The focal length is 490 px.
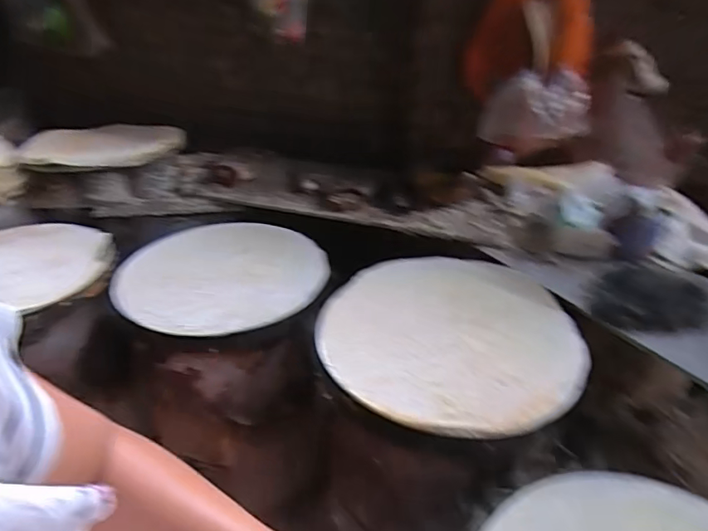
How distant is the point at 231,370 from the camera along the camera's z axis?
79.3 centimetres

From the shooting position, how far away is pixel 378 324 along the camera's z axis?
2.408 feet

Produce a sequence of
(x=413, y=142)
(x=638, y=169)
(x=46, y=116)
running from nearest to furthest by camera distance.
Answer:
(x=638, y=169), (x=413, y=142), (x=46, y=116)

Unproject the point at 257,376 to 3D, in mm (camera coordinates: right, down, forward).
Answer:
(-164, 187, 821)

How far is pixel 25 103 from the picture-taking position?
69.58 inches

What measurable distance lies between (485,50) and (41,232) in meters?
1.101

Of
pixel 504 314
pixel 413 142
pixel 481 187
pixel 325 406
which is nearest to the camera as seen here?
pixel 325 406

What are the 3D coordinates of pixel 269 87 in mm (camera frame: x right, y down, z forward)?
(-277, -577, 1580)

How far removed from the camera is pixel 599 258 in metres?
0.891

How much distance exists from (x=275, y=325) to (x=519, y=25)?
87.9cm

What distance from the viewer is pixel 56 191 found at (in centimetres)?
112.6

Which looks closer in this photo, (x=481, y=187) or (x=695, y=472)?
(x=695, y=472)

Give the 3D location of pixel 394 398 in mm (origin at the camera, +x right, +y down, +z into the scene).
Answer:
(51, 169, 623)

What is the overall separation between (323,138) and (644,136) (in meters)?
0.888

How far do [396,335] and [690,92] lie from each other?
3.328 ft

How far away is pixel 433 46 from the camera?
126.9cm

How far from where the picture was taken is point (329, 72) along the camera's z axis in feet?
4.843

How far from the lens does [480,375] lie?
0.648m

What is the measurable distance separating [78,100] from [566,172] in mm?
1656

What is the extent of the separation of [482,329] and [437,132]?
76.0 centimetres

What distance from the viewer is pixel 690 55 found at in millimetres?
1163

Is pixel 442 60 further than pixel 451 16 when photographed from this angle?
Yes

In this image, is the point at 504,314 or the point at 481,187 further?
the point at 481,187
